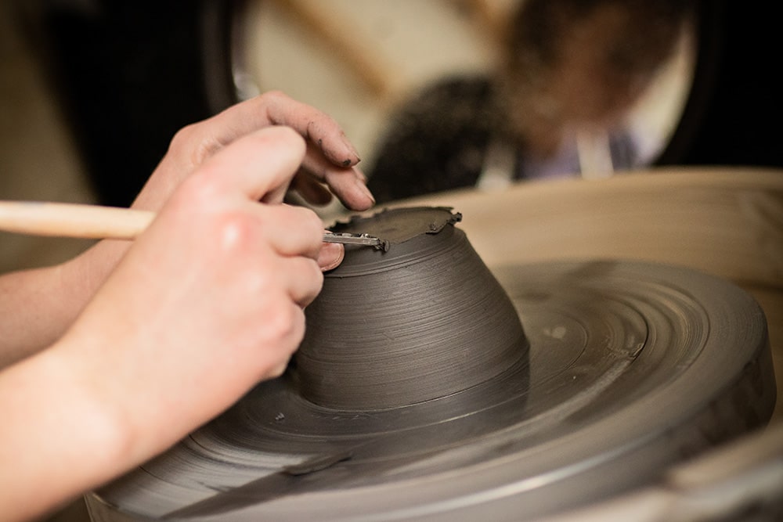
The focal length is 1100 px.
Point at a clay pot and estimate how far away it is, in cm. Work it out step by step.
Position in the image: (406, 317)
Opposite edges: (295, 381), (489, 271)
Span in the image = √((489 - 295)² + (381 - 271)²) = 223 px
Actual span ≈ 11.0 cm
Depth = focal length · actual span / span in the image = 1100 · 11.0 / 223 = 54.3 cm
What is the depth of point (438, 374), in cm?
53.1
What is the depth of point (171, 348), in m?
0.434
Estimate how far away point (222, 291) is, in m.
0.442
